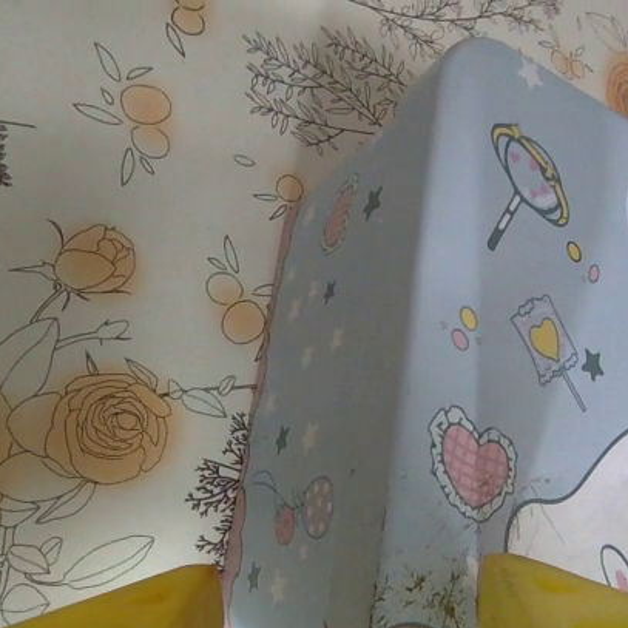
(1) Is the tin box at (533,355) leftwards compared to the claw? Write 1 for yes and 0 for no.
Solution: 0
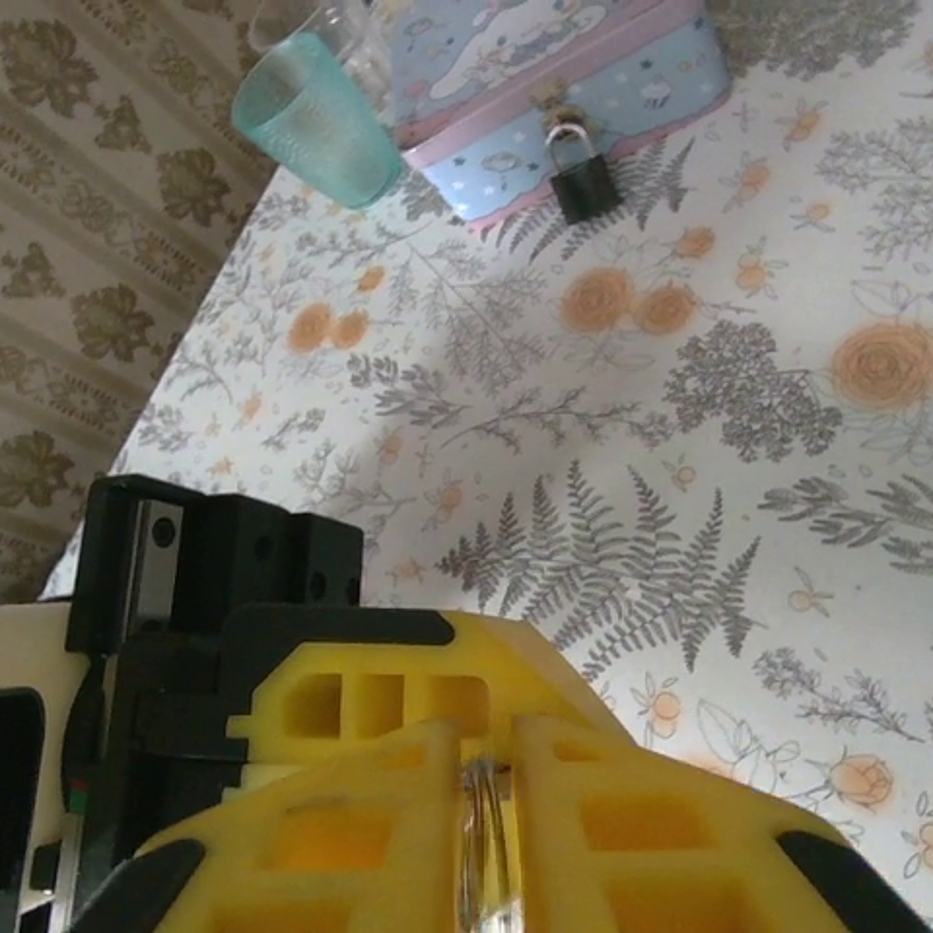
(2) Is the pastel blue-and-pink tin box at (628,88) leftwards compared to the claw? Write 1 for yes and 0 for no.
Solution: 0
